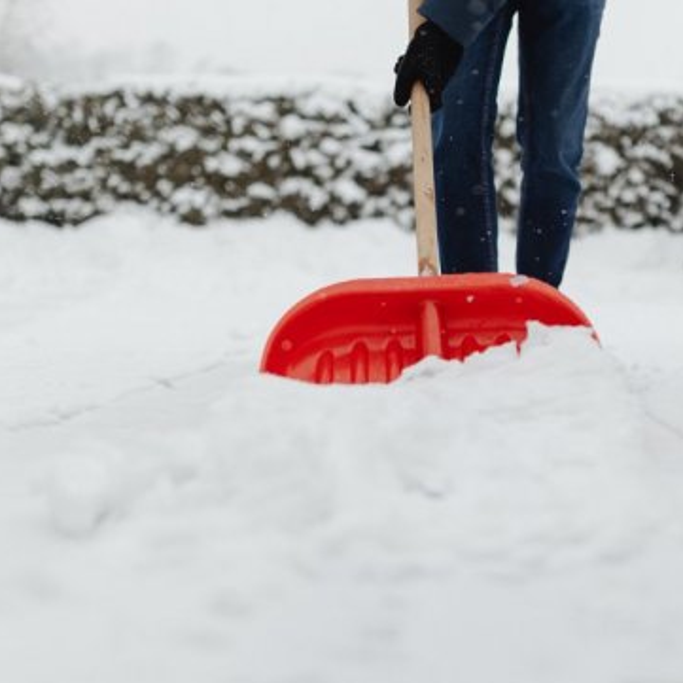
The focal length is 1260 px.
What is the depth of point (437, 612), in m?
1.147
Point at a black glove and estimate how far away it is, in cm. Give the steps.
Location: (428, 65)
Edges: (403, 106), (443, 31)
Size in the image = √((443 − 403)² + (106 − 31)²) = 85 px
Physical size ≈ 14.1 cm
Distance = focal length × physical size ÷ size in the image = 1260 × 14.1 ÷ 85 = 209.0 cm
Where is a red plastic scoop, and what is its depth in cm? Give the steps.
Location: (409, 324)
Edges: (265, 350), (568, 301)
Size in the image = √((568 − 265)² + (350 − 301)²) = 307 px
Physical size ≈ 45.7 cm
Distance = focal length × physical size ÷ size in the image = 1260 × 45.7 ÷ 307 = 187.6 cm
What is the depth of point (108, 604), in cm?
113.7
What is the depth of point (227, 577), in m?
1.172
